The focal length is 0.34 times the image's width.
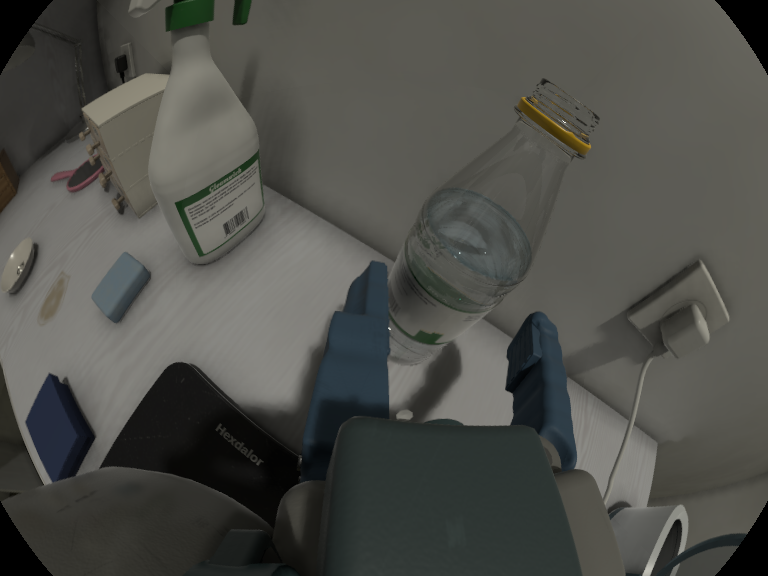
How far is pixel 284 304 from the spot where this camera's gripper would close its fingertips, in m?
0.113

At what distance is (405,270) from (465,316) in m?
0.039

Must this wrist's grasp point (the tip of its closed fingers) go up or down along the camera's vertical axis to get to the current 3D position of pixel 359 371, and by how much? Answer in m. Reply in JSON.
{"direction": "down", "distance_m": 0.023}

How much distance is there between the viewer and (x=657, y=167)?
0.084 metres

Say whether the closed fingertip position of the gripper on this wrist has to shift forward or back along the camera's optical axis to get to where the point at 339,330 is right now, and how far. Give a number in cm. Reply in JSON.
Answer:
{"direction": "back", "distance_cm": 6.7}

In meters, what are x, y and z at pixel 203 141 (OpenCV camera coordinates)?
(-0.127, -0.103, 0.136)

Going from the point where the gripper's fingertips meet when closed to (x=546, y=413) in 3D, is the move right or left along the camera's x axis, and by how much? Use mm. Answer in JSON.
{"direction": "right", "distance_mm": 60}

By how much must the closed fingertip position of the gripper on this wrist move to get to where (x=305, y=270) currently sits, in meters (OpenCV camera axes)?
(-0.074, -0.017, 0.094)

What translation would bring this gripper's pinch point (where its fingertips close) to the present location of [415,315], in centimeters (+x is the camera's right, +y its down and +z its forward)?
(1.9, 1.5, -0.6)

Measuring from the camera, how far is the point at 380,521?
1.9 centimetres

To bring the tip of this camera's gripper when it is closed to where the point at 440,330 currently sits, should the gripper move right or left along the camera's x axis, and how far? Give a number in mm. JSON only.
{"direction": "right", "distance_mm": 33}

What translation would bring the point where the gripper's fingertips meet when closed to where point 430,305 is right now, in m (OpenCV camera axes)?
(0.025, 0.008, -0.020)

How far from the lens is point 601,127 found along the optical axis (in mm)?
94

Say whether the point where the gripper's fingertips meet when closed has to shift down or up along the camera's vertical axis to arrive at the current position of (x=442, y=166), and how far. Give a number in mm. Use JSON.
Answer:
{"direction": "up", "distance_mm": 88}

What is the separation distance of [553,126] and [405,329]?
0.133m

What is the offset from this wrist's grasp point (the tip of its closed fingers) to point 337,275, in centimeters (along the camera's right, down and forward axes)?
(-4.3, -1.2, 10.0)

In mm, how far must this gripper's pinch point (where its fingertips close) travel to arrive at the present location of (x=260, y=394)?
129

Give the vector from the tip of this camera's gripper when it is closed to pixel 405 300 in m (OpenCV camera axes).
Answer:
(0.013, 0.007, -0.006)

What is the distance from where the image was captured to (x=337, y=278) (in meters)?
0.249
